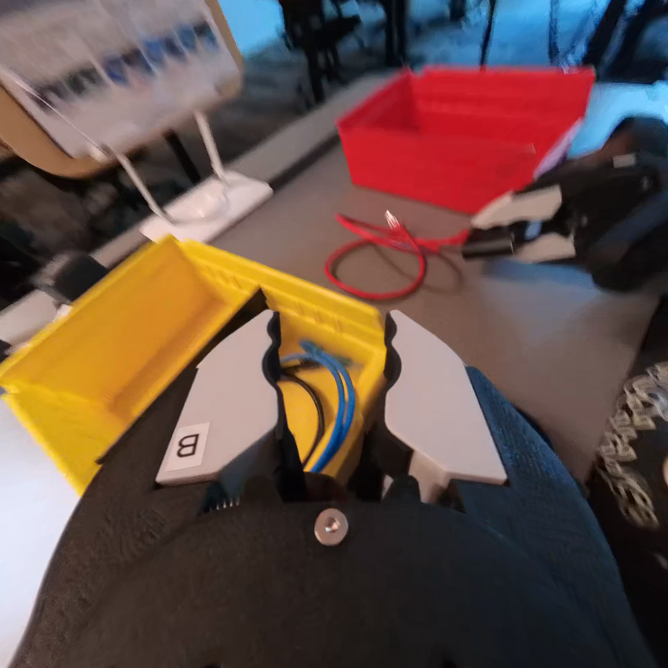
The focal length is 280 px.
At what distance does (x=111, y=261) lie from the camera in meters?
0.503

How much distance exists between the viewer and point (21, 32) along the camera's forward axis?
0.298m

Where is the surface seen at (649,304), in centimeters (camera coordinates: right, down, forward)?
(32.5, -3.0, 28.9)

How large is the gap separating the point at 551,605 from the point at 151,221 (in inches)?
27.06

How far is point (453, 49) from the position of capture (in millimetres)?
2728

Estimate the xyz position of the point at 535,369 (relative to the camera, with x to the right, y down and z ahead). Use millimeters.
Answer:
(197, 34, 274)

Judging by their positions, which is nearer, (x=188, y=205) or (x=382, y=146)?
(x=382, y=146)

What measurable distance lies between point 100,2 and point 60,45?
0.071 meters

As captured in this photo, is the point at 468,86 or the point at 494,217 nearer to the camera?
the point at 494,217

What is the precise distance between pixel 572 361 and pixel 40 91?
642 mm

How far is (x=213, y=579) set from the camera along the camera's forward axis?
0.142 ft

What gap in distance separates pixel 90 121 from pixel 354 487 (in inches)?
20.54

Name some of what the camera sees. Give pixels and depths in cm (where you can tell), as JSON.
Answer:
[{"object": "red ethernet cord", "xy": [372, 267]}, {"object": "blue cord", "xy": [341, 394]}, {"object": "white sign stand", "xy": [209, 206], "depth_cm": 53.6}, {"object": "grey table", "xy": [506, 332], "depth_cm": 30.0}, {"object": "thin black cord", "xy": [314, 397]}, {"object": "red bin", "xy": [452, 141], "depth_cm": 34.1}]

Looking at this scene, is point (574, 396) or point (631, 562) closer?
point (631, 562)

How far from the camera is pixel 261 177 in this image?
57.7cm

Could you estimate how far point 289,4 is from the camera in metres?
2.062

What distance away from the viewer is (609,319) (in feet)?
0.944

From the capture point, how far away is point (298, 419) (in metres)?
0.284
